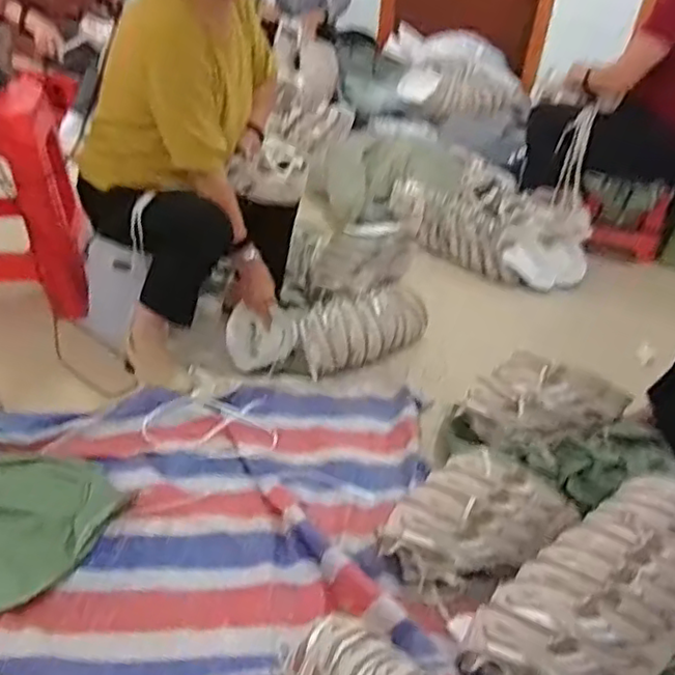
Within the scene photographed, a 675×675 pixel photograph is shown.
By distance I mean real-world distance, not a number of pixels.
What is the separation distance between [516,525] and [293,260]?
3.277 feet

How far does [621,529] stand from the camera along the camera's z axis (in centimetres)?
95.8

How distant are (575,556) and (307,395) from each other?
2.341 feet

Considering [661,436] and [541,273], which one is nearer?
[661,436]

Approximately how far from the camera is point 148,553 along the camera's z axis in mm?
1045

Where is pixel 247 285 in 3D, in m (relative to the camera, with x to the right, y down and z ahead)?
(-0.198, -0.109, 1.448)

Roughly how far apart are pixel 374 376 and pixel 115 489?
631mm

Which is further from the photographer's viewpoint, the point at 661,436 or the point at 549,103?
the point at 549,103

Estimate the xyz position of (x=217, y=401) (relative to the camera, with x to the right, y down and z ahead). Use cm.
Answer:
(-25.3, 13.8, 135.9)

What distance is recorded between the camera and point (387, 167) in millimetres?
2226

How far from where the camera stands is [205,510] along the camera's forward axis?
3.710 feet

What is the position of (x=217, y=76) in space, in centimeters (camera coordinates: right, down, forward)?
(-23.0, -49.1, 131.6)

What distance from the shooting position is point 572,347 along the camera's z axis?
1.727 m

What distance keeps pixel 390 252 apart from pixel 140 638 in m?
1.051

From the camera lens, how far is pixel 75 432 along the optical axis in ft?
4.043

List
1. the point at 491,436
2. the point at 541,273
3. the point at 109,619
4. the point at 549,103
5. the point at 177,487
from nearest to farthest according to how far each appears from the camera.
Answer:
the point at 109,619 < the point at 177,487 < the point at 491,436 < the point at 541,273 < the point at 549,103

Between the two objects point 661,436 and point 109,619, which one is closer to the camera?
point 109,619

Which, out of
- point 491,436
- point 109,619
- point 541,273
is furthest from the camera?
point 541,273

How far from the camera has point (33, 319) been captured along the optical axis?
62.89 inches

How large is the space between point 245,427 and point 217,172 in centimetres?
52.4

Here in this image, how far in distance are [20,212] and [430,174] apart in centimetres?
135.2

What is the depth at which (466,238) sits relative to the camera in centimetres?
199.8

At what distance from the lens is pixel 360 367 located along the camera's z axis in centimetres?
151.5
